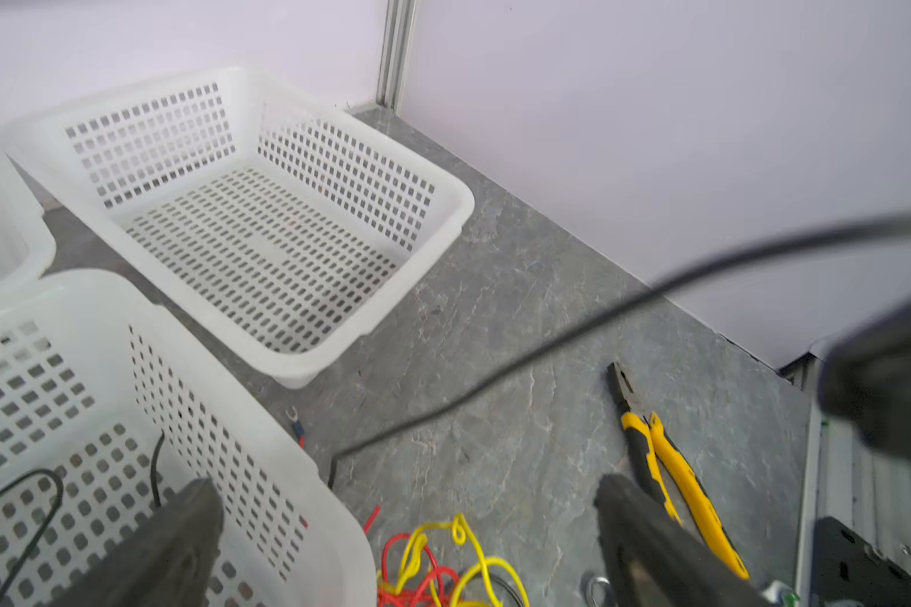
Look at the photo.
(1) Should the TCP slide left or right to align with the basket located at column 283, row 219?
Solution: Left
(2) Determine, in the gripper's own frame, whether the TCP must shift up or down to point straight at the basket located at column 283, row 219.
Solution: Down
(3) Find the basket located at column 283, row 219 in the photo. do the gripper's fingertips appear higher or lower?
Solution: Lower
